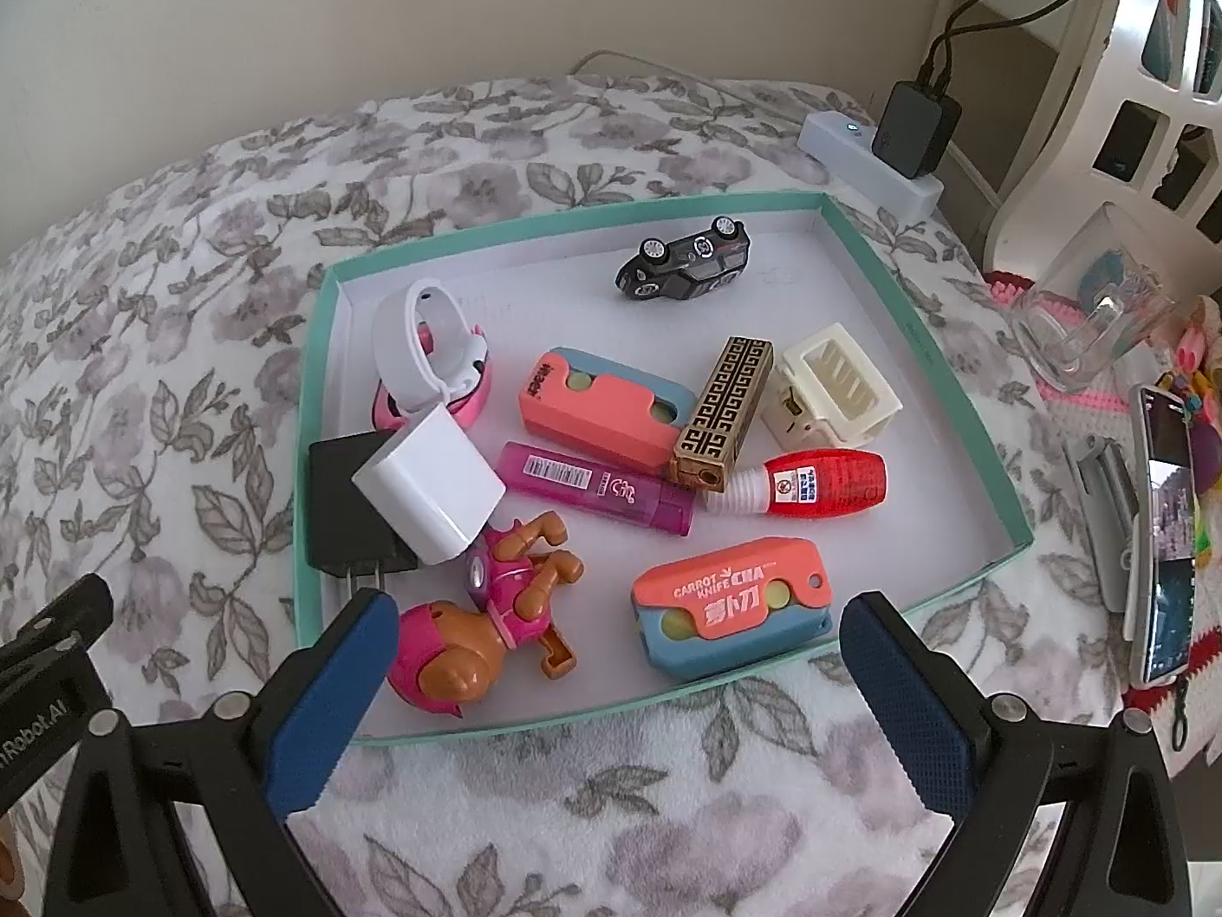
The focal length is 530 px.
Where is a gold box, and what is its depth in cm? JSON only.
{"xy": [724, 416], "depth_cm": 20.2}
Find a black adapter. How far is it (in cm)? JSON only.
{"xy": [910, 139], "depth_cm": 28.4}
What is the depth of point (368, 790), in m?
0.155
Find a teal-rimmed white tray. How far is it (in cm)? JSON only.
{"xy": [936, 355], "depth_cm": 22.7}
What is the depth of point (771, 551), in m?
0.183
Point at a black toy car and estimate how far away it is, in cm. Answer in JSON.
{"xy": [685, 260], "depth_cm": 24.6}
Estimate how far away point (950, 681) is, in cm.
6.8
